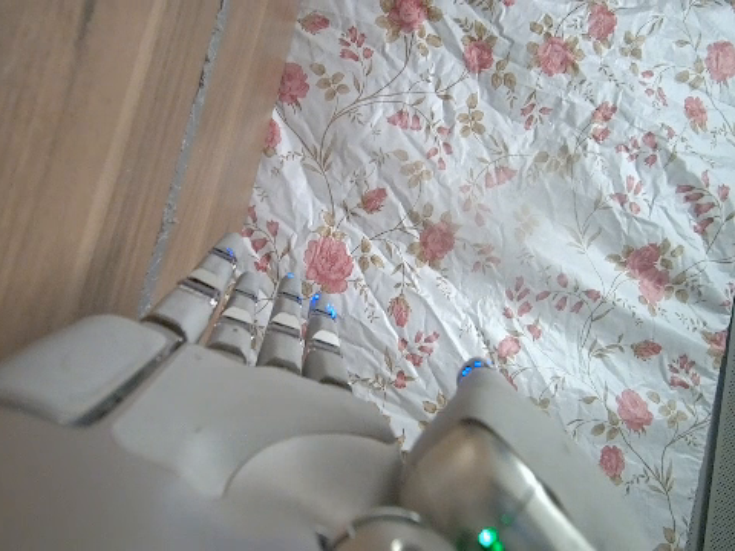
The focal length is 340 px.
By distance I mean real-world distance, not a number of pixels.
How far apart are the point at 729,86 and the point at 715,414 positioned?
0.51m

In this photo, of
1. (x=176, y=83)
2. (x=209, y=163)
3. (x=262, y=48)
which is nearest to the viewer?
(x=176, y=83)

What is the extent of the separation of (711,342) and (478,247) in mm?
433

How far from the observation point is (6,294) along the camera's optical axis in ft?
0.39

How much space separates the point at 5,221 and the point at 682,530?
0.91 metres

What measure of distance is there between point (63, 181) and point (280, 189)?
15.68 inches

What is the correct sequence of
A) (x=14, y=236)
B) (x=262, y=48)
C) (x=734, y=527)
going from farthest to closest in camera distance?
(x=734, y=527), (x=262, y=48), (x=14, y=236)

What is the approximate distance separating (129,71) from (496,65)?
569mm

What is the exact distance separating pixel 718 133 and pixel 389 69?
0.57m

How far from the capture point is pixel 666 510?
61.1 cm

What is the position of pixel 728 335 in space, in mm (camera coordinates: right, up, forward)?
(605, -97, 659)

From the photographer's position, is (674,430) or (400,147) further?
(674,430)

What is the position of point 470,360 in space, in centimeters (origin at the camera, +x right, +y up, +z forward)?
(15.7, -12.4, 55.4)

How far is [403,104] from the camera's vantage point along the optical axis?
1.843 feet

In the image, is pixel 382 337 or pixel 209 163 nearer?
pixel 209 163

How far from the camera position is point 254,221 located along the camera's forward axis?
511 mm

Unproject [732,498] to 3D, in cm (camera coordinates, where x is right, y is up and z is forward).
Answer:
(57.5, -33.0, 61.1)

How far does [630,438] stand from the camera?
606mm

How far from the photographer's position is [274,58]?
458 millimetres

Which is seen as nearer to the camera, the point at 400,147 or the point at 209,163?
the point at 209,163

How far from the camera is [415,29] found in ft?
1.85

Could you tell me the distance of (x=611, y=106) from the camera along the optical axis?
60.8cm

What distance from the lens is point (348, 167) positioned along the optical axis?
21.51 inches
